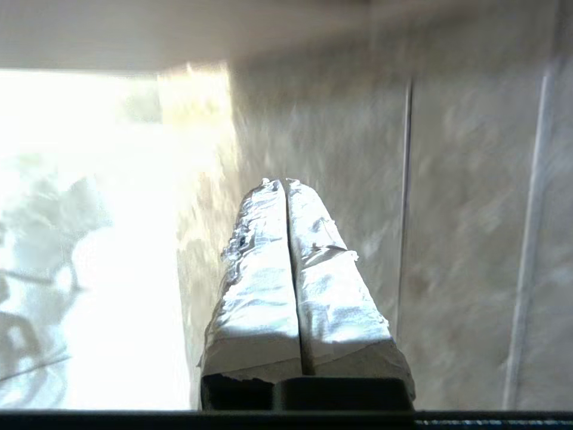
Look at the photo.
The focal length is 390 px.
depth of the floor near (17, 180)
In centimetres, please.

46.5

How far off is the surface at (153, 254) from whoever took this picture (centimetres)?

61.6

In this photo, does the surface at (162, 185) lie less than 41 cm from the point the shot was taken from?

no

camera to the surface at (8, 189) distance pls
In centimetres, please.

46.0

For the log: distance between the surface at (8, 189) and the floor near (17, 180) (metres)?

0.015

